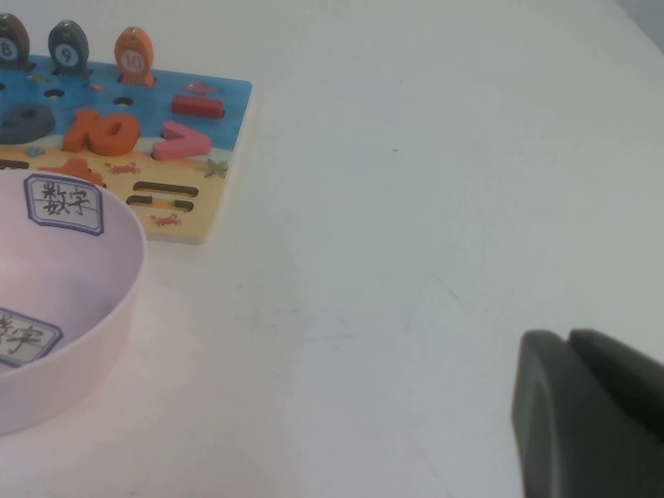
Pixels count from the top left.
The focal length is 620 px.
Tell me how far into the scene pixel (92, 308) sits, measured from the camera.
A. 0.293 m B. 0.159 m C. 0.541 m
A.
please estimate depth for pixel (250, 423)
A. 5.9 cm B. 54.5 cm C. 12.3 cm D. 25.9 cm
D.
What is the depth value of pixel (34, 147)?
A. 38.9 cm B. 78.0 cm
A.
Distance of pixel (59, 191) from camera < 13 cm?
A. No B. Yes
A.
